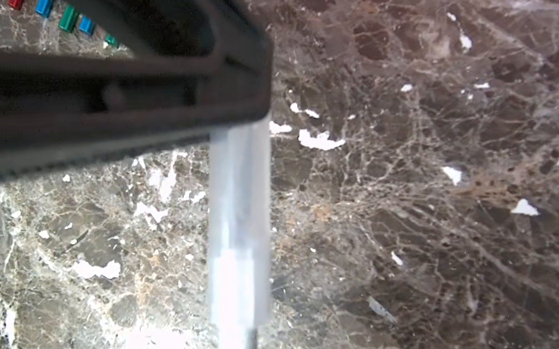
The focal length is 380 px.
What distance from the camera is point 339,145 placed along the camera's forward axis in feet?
0.61

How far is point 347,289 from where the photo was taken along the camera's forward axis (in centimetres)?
17.2

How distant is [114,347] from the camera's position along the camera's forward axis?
188 mm

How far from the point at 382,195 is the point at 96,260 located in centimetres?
15.3

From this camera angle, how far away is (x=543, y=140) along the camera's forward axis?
17.0cm

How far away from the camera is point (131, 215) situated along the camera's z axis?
0.20 meters

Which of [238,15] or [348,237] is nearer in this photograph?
[238,15]

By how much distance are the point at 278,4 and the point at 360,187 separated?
98 mm

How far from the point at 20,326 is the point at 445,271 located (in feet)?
0.74

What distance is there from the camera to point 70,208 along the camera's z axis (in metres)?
0.21

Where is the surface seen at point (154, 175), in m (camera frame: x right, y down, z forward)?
(-0.069, 0.001, 0.203)

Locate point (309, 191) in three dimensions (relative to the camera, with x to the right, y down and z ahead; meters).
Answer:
(0.013, 0.008, 0.184)

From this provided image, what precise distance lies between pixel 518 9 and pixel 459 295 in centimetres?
11.4

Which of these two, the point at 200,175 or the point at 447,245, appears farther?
the point at 200,175

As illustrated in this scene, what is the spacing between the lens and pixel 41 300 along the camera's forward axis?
0.664 feet

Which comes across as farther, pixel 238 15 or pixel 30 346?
pixel 30 346

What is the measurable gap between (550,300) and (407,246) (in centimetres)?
5.3

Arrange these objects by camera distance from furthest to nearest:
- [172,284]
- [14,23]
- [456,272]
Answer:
[14,23], [172,284], [456,272]

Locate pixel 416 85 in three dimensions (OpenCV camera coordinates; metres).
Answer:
(0.059, -0.036, 0.184)

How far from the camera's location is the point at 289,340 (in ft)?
0.56

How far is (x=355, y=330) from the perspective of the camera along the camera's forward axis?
168 mm

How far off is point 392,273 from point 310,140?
0.07 metres

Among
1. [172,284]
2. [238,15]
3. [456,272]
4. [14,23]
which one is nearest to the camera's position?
[238,15]
